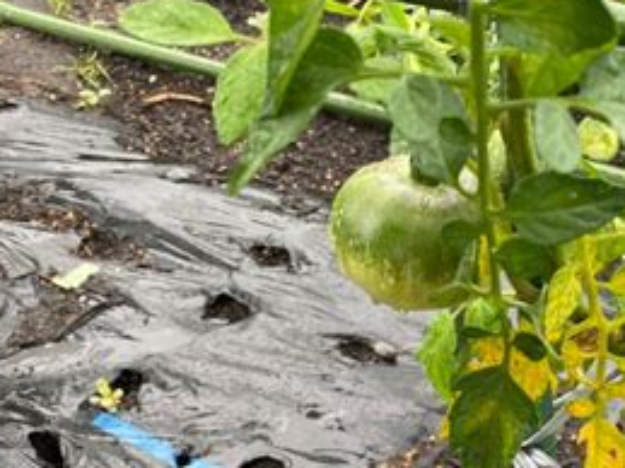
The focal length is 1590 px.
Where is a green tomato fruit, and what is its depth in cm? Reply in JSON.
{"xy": [399, 235], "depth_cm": 69.9}
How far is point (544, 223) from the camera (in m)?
0.599
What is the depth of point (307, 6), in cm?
52.6
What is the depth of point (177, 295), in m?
1.307
